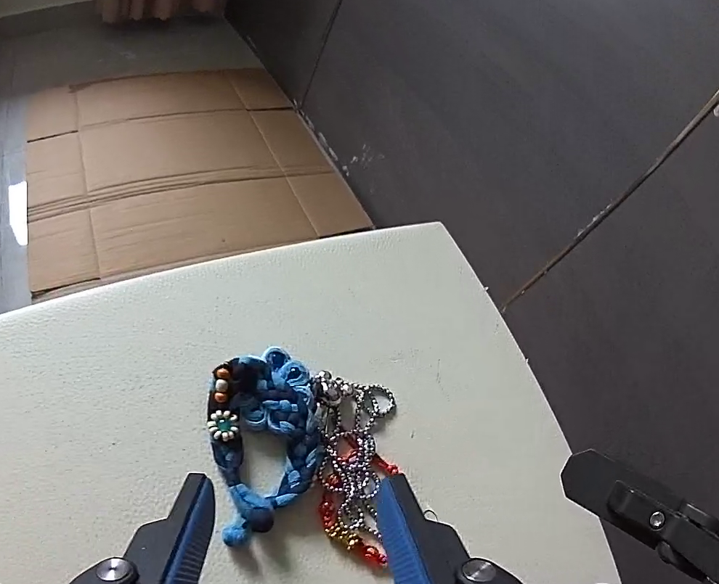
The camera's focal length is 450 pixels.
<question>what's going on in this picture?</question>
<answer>a gripper with blue-lined jaws is over a cream surface holding a blue braided loop and a tangle of silver and red beads, with flattened cardboard on the floor behind.</answer>
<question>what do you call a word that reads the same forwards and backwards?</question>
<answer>a palindrome</answer>
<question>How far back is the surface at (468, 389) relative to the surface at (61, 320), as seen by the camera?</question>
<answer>6.7 centimeters.</answer>
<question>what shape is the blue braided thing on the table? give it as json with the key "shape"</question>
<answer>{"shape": "loop"}</answer>
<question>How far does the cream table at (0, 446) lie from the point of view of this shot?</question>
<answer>13.7 centimeters.</answer>
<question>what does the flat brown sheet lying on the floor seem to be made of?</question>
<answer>cardboard</answer>
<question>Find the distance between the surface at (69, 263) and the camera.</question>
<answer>65.6 centimeters.</answer>
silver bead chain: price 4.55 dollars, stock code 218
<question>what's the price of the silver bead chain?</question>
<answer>4.55 dollars</answer>
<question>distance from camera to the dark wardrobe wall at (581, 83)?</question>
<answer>51.3 centimeters.</answer>
